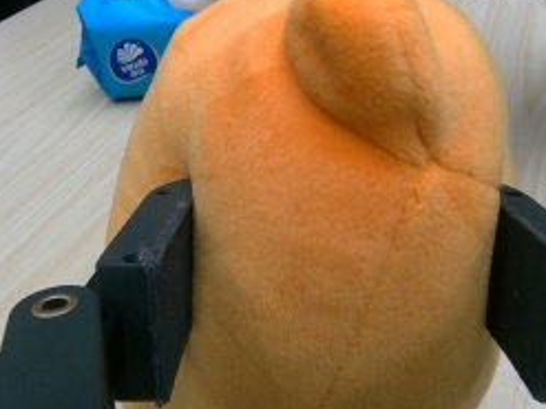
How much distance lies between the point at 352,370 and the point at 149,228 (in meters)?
0.039

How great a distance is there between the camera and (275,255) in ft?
0.252

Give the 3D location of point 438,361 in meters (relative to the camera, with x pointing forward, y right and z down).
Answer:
(0.079, 0.027, 0.026)

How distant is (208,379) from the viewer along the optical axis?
85 millimetres

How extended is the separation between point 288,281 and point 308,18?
0.042 meters

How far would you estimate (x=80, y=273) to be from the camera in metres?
0.225

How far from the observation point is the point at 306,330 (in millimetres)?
76

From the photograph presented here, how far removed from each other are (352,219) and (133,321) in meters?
0.035

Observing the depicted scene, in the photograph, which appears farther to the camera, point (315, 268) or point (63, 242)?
point (63, 242)

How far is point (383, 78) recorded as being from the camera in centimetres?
7.1

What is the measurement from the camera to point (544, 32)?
317 millimetres

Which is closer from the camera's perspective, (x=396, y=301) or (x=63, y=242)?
(x=396, y=301)

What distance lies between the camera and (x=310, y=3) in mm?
74

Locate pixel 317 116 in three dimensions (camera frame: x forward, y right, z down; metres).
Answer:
(0.078, 0.007, -0.014)

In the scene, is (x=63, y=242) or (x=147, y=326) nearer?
(x=147, y=326)

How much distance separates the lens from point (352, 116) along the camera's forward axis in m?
0.075

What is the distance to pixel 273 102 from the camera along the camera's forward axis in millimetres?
79

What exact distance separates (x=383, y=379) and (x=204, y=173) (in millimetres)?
45

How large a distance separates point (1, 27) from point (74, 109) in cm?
25.0

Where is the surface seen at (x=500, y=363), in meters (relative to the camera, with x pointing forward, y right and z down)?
(0.162, 0.077, 0.054)

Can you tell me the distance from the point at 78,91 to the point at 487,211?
34.8 cm
